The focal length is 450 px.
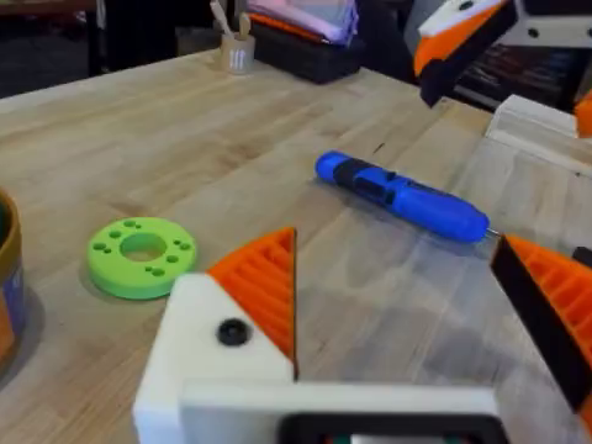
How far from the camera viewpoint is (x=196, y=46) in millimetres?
2487

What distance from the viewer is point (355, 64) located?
3.011 ft

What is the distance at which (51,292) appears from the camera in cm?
34.7

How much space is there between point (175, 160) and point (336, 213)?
0.664 ft

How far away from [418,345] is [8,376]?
299mm

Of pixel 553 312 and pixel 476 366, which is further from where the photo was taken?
pixel 476 366

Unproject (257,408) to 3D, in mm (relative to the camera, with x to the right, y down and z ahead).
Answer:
(-8, 37, 88)

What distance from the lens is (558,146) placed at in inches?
29.06

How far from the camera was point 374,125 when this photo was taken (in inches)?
28.92

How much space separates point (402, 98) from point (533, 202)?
35.3 cm

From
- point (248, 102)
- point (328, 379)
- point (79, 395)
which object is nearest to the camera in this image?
point (79, 395)

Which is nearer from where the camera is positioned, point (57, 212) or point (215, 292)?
point (215, 292)

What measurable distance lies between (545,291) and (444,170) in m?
0.532

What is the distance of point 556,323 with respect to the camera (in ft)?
0.428

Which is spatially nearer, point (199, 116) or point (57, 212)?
point (57, 212)

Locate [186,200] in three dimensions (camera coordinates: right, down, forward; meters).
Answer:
(-0.116, -0.023, 0.476)

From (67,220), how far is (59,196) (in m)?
0.039

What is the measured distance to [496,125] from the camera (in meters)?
0.769

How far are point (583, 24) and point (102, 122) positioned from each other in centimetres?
52.3

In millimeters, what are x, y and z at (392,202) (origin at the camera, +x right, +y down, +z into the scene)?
(108, -21, 504)

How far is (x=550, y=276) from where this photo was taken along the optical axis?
0.142 m

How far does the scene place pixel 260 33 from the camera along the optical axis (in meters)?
0.860

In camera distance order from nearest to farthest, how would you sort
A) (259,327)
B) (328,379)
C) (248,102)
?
(259,327)
(328,379)
(248,102)
